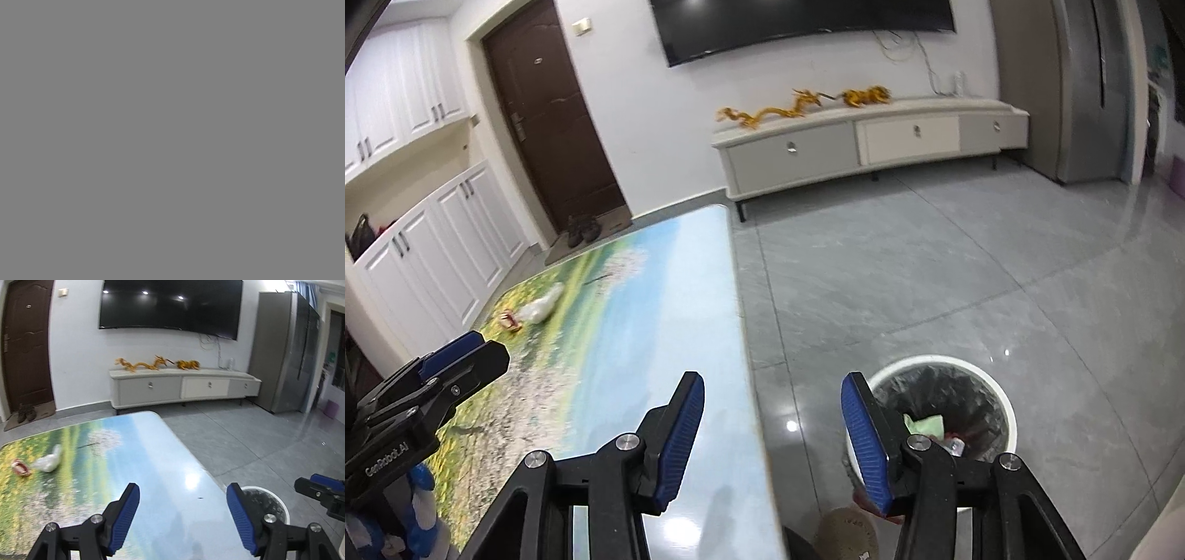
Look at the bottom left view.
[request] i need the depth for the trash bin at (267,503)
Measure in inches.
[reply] roughly 18.8 inches
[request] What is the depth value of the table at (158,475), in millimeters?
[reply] roughly 315 millimeters
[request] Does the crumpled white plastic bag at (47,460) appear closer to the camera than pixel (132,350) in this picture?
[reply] yes
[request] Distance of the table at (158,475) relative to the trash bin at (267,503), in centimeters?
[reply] roughly 44.6 centimeters
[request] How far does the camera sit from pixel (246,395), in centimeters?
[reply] roughly 200.3 centimeters
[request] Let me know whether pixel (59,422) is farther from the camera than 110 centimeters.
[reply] yes
